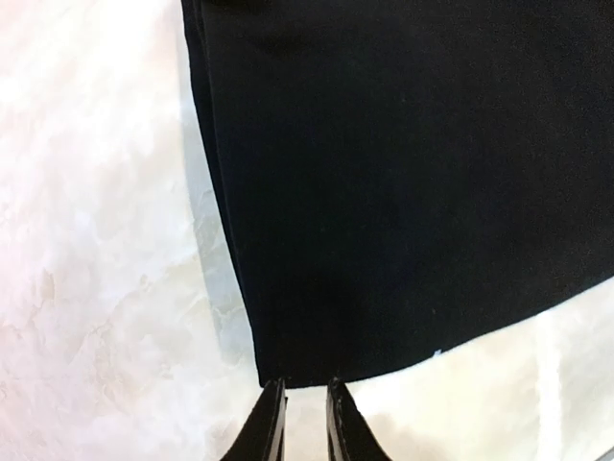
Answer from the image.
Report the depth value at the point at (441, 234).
0.153 metres or so.
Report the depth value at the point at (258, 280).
0.153 metres or so.
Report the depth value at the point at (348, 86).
0.159 metres or so.
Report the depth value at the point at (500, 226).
0.153 metres or so.
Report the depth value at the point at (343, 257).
0.153 metres or so.
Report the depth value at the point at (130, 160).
0.164 metres or so.
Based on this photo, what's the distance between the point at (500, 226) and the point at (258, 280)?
0.129 metres or so.
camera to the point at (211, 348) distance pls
About 0.154 metres from the camera.
